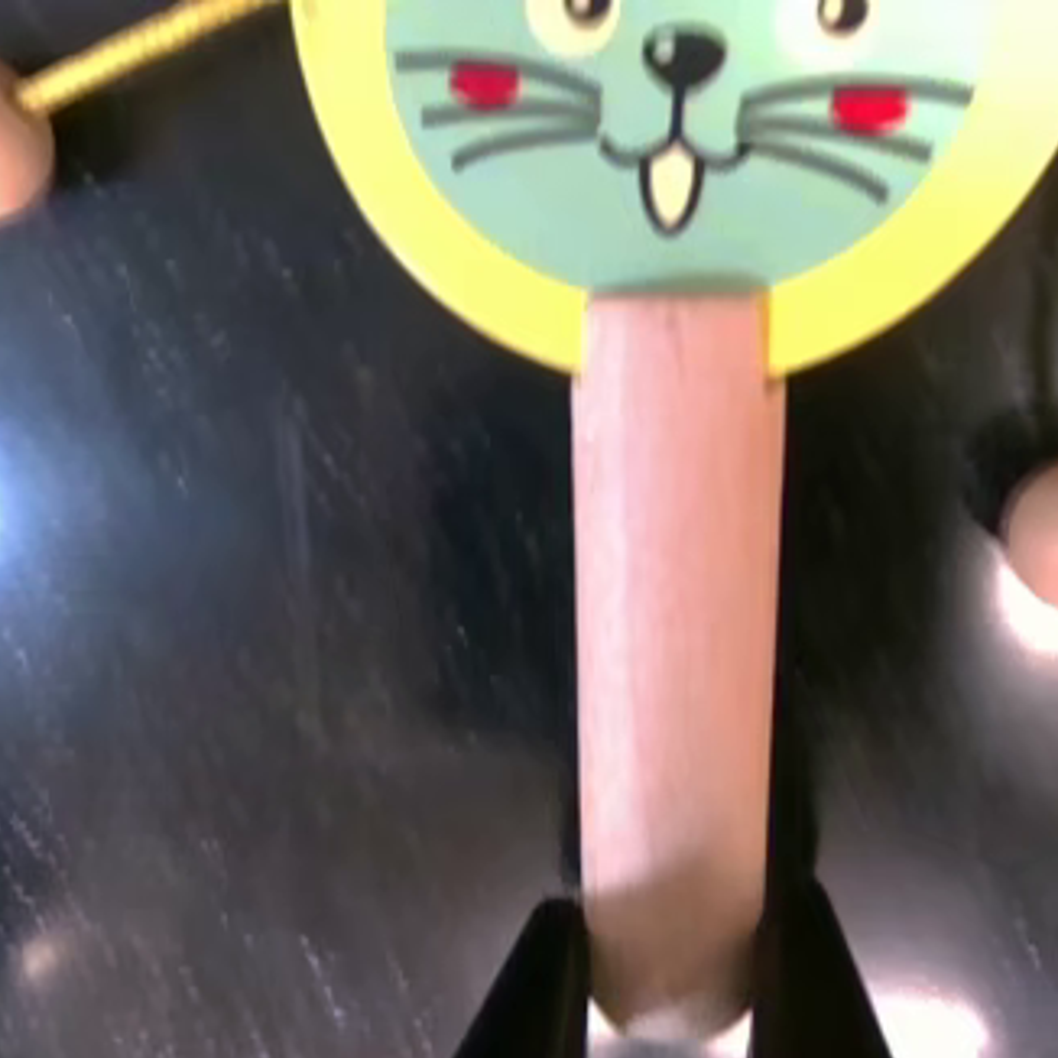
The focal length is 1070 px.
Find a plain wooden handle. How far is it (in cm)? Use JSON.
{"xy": [676, 394], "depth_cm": 7.5}
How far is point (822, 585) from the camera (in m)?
0.090
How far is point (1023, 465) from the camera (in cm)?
8.4
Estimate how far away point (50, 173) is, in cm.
8.3
